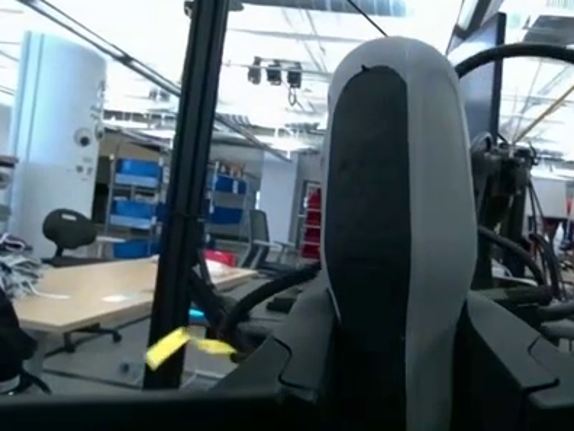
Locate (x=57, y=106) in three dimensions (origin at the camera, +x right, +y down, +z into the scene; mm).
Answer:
(-1827, -874, 4034)

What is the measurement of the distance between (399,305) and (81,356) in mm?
3633

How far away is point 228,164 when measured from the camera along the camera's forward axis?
16.306 ft

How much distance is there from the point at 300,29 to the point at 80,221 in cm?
265.2

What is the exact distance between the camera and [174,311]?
0.585m

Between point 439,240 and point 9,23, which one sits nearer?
point 439,240

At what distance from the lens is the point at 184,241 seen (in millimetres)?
584

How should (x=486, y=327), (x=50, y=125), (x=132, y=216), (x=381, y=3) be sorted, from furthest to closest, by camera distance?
1. (x=132, y=216)
2. (x=50, y=125)
3. (x=381, y=3)
4. (x=486, y=327)

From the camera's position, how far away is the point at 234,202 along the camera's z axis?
15.960 feet

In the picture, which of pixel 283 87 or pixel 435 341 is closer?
pixel 435 341

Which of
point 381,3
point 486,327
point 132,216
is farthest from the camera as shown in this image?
point 132,216

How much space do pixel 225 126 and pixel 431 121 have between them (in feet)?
16.951

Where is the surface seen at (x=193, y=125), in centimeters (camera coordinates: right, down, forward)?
(-11.0, -10.8, 58.6)

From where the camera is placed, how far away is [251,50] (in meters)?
4.945

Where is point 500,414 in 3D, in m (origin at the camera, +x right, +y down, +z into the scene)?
(0.031, 0.029, 0.064)

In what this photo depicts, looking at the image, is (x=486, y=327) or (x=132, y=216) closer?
(x=486, y=327)

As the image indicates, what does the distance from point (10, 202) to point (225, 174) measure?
182.1cm

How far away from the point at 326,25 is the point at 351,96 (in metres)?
4.700

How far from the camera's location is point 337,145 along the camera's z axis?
81 mm

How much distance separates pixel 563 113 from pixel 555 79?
1.089ft

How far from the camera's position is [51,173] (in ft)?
13.258

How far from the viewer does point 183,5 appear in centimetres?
400.7

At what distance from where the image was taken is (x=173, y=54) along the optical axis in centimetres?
468.6
